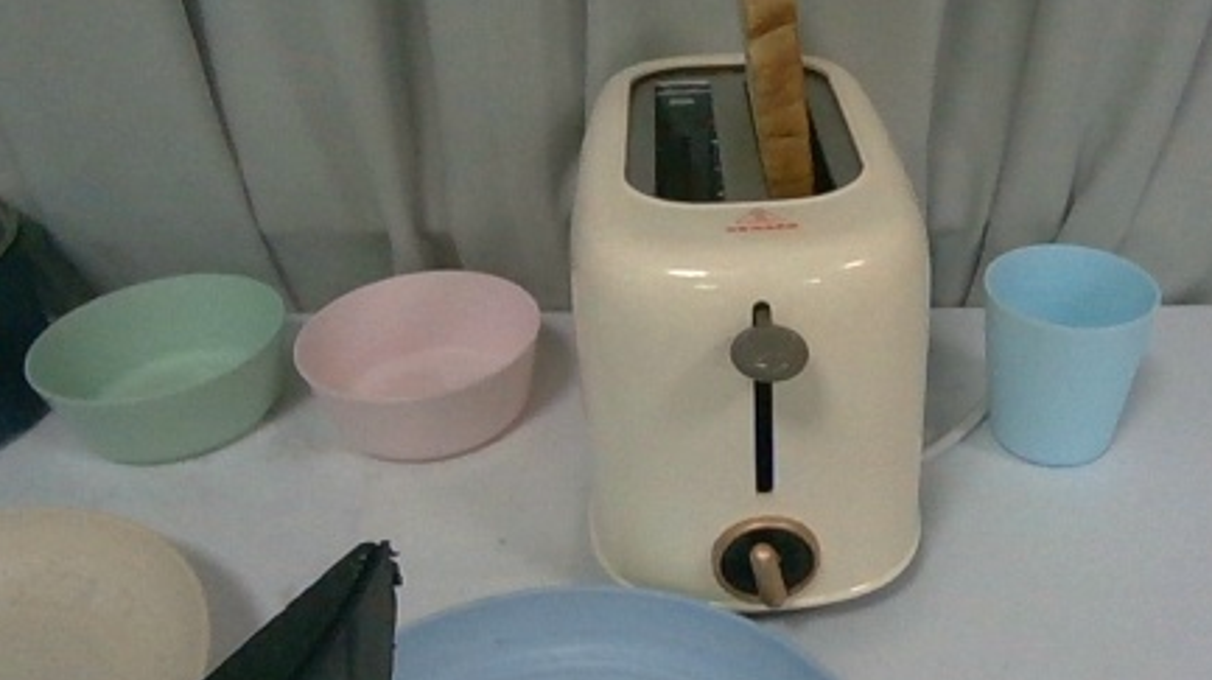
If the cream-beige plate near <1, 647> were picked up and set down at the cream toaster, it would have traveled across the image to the right.
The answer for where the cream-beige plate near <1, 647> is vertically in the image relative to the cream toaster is down.
